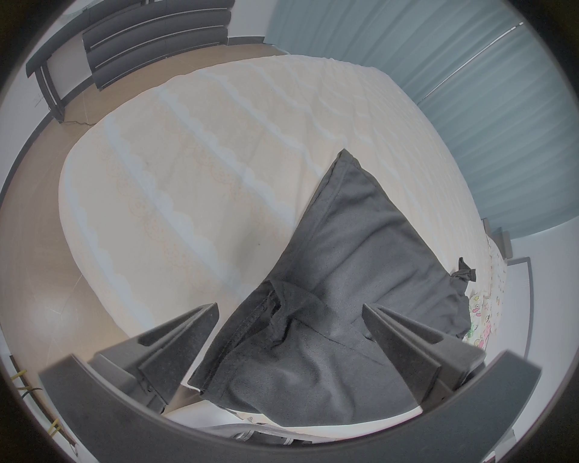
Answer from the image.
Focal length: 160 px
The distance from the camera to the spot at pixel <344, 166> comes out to 0.176 m.
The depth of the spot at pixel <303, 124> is 0.198 m.
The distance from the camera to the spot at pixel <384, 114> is 0.329 m.
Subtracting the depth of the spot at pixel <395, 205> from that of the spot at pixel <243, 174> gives -0.063 m.
